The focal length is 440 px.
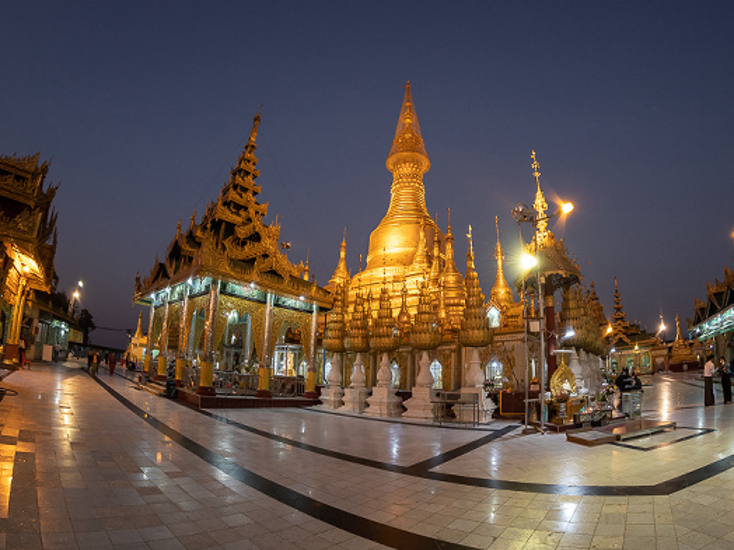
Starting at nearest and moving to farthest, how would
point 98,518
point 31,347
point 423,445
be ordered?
1. point 98,518
2. point 423,445
3. point 31,347

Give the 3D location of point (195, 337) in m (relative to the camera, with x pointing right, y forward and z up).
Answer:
(-8.80, 23.50, -3.27)

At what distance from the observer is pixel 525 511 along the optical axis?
13.2 feet

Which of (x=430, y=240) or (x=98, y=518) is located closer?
(x=98, y=518)

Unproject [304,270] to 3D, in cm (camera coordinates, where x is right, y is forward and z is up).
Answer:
(-338, 2471, 24)

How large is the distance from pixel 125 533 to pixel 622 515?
164 inches

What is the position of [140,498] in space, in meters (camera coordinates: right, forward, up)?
(-2.16, 4.41, -2.16)

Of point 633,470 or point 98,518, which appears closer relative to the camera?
point 98,518

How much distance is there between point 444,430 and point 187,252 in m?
15.9

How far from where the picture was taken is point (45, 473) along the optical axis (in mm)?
5023

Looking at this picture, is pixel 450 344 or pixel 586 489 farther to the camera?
pixel 450 344

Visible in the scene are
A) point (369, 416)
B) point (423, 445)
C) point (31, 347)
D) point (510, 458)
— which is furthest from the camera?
point (31, 347)

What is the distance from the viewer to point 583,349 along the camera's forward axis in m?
16.5

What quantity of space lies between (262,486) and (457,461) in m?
2.91

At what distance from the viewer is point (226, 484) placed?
5.08 meters

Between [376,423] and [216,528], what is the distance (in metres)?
8.09

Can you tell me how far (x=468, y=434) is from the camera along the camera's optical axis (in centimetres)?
923

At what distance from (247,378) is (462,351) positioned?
29.6ft

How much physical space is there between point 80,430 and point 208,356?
9.73m

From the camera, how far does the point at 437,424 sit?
1114 centimetres

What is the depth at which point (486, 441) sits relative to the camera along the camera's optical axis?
8190 mm

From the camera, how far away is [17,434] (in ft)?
22.9

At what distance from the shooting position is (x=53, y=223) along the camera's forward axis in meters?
19.2
